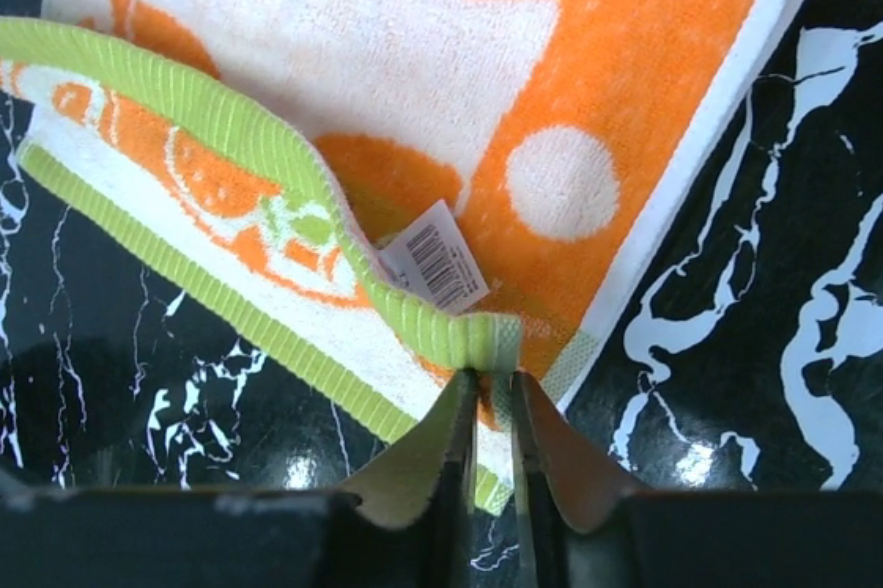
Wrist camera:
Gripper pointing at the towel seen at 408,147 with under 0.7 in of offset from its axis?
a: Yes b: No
b
